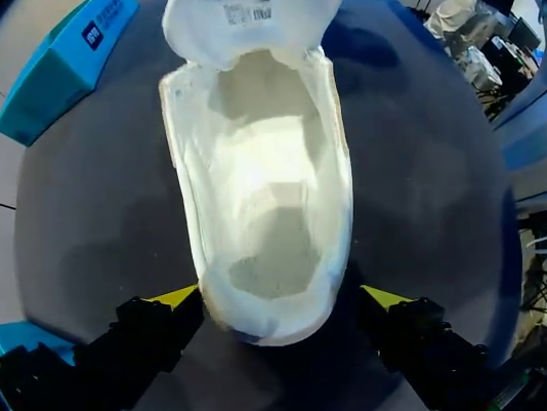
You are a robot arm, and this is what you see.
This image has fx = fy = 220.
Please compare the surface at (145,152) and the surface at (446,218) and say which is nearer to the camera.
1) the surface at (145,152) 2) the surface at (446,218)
2
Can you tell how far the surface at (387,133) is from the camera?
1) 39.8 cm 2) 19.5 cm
2
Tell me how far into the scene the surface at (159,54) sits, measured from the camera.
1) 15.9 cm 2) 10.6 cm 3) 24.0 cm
3
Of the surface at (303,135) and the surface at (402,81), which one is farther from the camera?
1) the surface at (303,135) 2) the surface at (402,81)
2
